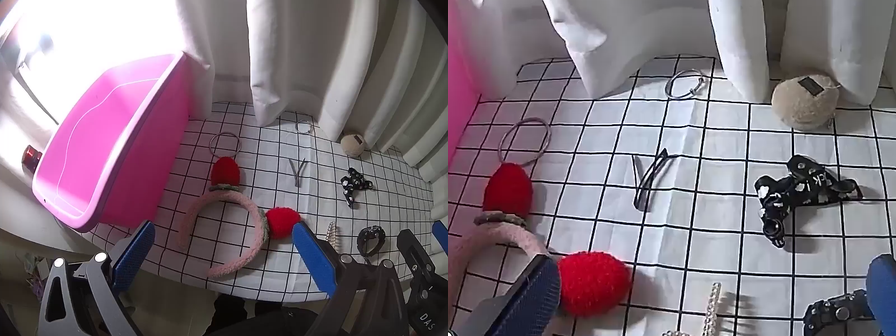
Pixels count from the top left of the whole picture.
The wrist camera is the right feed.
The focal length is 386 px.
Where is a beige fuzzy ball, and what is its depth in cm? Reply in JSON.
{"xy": [804, 103], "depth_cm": 37.5}
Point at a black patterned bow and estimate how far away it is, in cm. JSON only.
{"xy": [800, 195], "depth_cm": 34.5}
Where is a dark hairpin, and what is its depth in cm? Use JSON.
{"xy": [650, 183], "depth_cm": 37.8}
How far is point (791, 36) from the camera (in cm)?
38.5
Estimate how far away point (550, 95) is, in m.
0.459
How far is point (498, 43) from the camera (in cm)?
41.7
